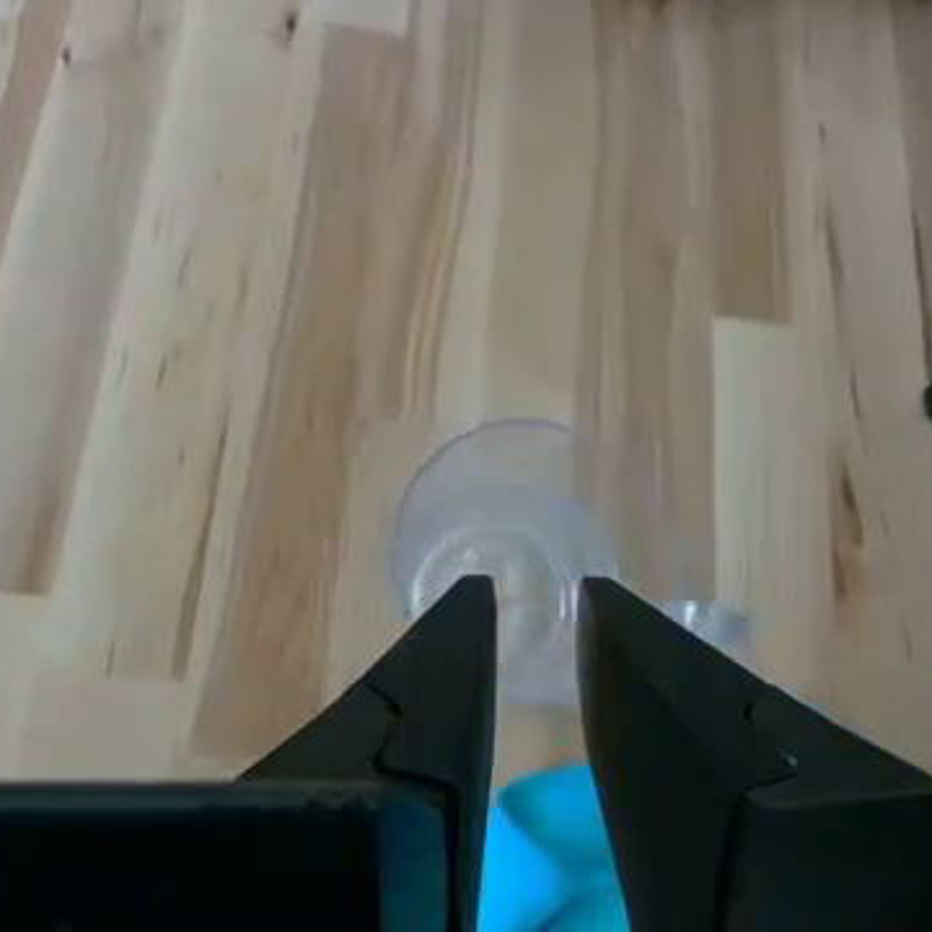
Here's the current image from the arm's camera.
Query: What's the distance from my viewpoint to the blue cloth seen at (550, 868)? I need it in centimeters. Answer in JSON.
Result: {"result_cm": 24.5}
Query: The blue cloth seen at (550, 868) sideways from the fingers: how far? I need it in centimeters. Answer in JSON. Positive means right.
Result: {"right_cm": 1.2}
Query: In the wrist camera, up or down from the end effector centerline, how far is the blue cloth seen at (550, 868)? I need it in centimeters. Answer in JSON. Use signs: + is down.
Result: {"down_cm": 13.7}
